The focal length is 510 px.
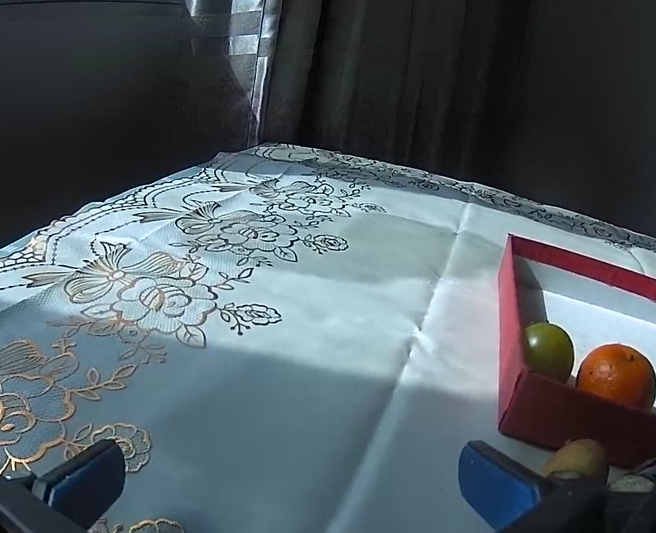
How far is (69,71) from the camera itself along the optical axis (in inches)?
25.41

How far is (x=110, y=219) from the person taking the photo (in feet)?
1.210

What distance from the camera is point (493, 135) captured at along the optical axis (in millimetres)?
1273

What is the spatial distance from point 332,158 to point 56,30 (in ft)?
1.484

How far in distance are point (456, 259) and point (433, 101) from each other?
2.206 feet

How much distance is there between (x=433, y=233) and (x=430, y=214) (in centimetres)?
5.3

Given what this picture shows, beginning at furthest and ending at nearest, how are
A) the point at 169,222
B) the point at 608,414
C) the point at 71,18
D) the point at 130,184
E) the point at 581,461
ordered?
1. the point at 130,184
2. the point at 71,18
3. the point at 169,222
4. the point at 608,414
5. the point at 581,461

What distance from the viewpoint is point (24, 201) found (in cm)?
65.6

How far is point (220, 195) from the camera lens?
461 millimetres

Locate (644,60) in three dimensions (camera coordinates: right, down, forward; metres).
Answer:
(0.817, -0.550, 1.048)

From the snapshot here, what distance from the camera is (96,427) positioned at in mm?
176

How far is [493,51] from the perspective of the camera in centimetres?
117.0

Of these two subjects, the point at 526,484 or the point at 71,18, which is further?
the point at 71,18

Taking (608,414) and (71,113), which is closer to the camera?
(608,414)

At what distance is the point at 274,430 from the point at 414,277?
182mm

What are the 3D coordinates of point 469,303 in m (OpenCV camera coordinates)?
(0.092, 0.023, 0.323)

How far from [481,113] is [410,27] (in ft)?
1.368

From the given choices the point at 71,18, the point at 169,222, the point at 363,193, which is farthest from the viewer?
the point at 71,18

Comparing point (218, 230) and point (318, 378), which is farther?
point (218, 230)

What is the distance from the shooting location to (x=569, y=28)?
113.0 centimetres

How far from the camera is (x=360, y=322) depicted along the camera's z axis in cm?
28.2

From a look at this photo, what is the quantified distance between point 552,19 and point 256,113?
3.092 ft

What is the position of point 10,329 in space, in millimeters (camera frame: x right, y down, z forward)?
(-162, 29, 222)
